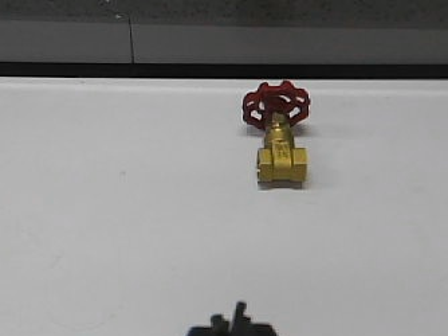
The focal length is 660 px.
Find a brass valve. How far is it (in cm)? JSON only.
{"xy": [274, 109], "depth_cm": 49.2}
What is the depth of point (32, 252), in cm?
42.7
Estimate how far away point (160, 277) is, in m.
0.416
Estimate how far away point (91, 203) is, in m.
0.459
